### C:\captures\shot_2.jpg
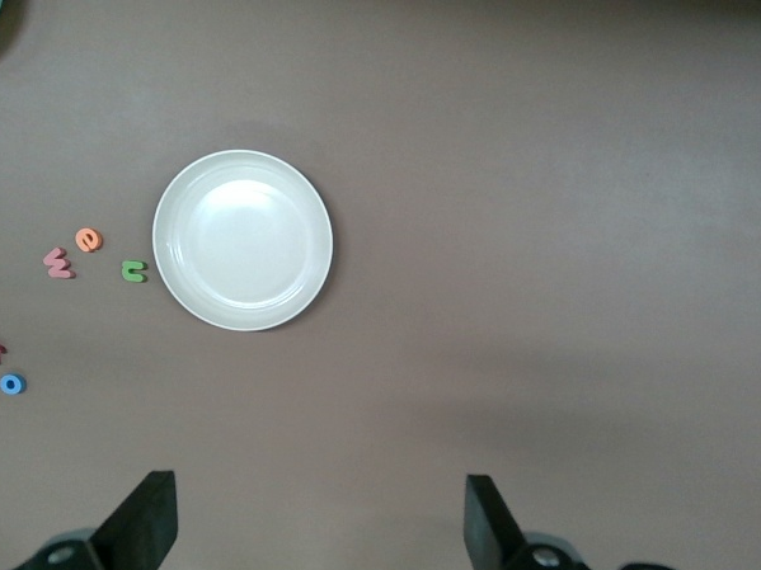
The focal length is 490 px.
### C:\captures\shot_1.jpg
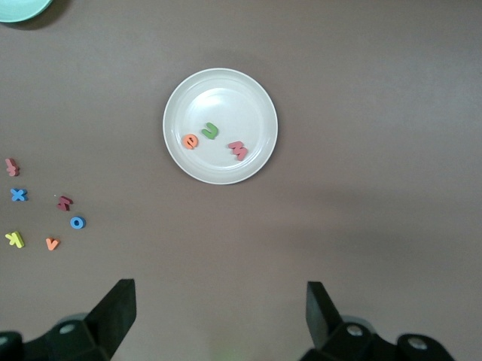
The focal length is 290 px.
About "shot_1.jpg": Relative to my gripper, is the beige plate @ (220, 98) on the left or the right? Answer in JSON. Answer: {"value": "left"}
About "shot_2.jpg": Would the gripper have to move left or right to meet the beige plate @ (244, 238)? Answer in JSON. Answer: {"value": "left"}
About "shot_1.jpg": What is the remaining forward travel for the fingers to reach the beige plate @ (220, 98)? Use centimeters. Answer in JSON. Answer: {"value_cm": 36.9}
